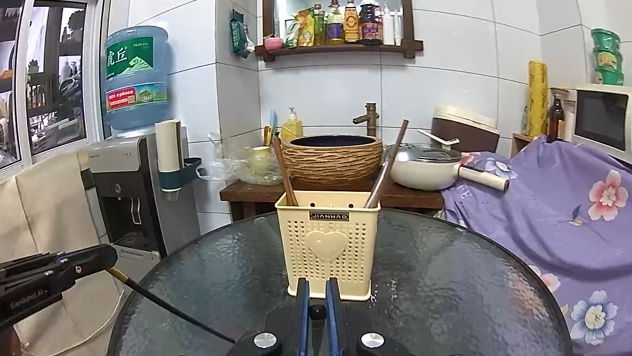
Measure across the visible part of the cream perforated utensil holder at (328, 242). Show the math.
Actual size ≈ 13.2 cm
Opposite edges: (282, 243), (373, 246)
Size in the image = √((373 − 282)² + (246 − 243)²) = 91 px
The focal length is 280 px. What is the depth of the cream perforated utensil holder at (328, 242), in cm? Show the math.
Depth = focal length × actual size / size in the image = 280 × 13.2 / 91 = 40.6 cm
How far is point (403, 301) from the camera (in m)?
0.415
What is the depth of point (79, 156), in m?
0.785
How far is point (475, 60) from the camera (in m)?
1.032
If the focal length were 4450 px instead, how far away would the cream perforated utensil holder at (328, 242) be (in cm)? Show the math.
Depth = focal length × actual size / size in the image = 4450 × 13.2 / 91 = 645.5 cm
